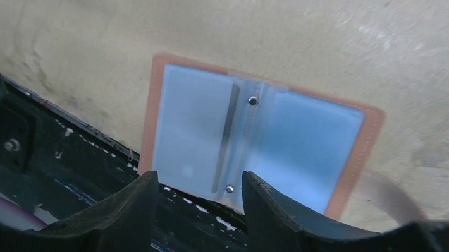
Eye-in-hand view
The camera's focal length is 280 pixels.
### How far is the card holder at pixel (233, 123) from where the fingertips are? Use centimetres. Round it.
6

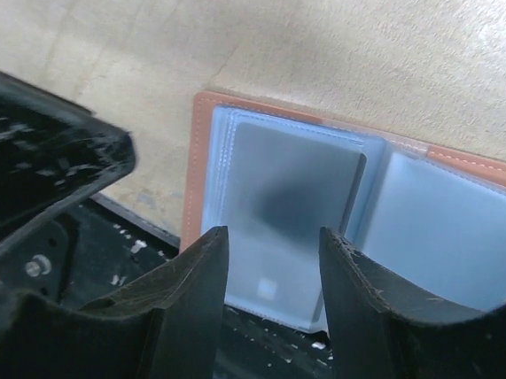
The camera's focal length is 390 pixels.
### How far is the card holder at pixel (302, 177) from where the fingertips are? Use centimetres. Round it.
3

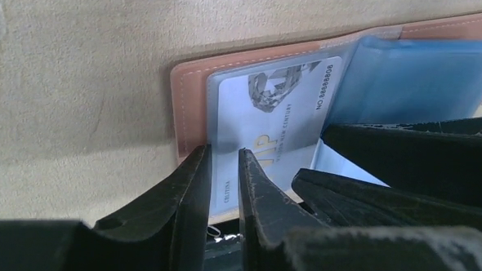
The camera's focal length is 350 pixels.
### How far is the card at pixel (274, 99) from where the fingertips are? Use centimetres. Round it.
3

